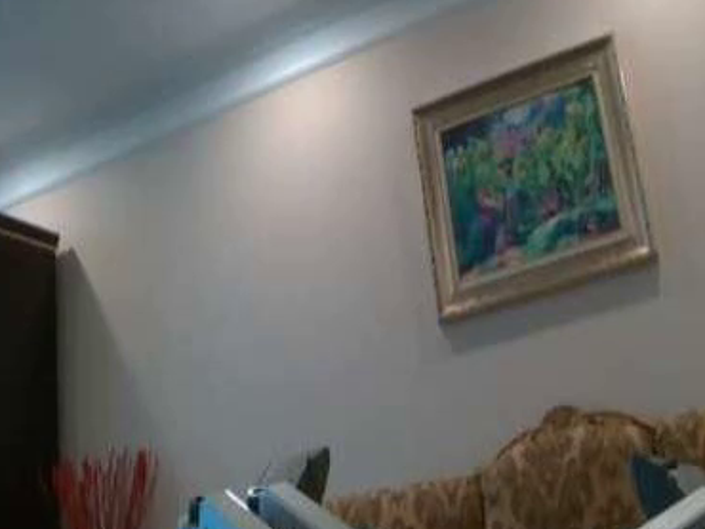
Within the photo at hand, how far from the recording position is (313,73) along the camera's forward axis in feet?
8.67

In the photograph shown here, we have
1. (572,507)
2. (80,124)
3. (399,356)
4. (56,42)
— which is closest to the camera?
(572,507)

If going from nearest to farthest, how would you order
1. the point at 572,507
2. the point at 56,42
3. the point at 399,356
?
the point at 572,507 < the point at 399,356 < the point at 56,42

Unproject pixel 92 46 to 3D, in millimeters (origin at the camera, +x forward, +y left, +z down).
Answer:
(2701, 1048, -672)

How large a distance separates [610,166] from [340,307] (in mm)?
1072

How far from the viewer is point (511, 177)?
218.9 cm

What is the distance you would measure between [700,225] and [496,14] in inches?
38.03

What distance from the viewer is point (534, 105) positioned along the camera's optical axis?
85.98 inches

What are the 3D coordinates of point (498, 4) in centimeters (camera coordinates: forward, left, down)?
(233.6, -56.8, -75.7)

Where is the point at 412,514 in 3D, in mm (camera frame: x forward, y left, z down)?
(1874, -188, 571)

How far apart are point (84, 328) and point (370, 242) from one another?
1.39 m

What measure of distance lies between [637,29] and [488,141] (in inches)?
24.00

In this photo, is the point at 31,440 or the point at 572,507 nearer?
the point at 572,507

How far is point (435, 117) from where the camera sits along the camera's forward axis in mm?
2334

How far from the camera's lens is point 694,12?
6.590ft

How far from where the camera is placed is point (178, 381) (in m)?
2.67

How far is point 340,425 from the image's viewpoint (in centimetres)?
232.0

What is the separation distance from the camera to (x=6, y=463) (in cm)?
262.8

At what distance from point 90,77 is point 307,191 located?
1.07 m

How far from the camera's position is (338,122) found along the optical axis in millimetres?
2549

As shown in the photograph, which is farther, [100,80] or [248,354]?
[100,80]

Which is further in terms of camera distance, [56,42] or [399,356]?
[56,42]

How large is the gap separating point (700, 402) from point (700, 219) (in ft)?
1.48
